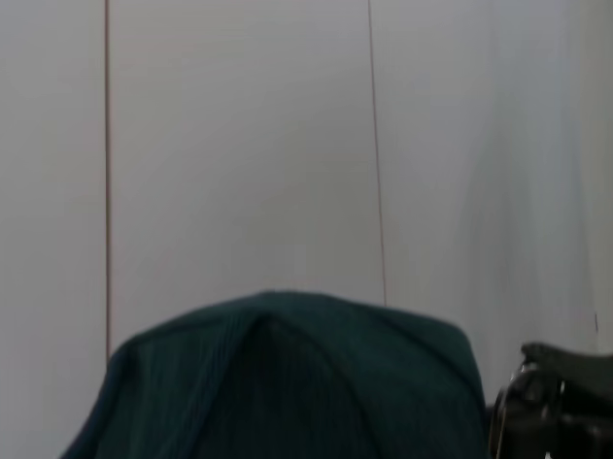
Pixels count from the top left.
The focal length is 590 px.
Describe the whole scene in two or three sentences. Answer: A dark teal, fabric-like shape rises from the bottom of the view in front of tall, pale panels with thin vertical seams. A black object with some shiny parts sits in the lower right corner. The lighting is dim and the image is somewhat blurry.
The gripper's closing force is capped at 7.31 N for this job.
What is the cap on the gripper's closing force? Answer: The closing force is capped at 7.31 N.
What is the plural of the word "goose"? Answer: Geese
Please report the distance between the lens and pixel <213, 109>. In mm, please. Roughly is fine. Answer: 591
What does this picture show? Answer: It shows a dark, cloth-like item in front of pale upright panels, with a black object at the lower right.
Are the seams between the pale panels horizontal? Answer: No, they run roughly vertically.
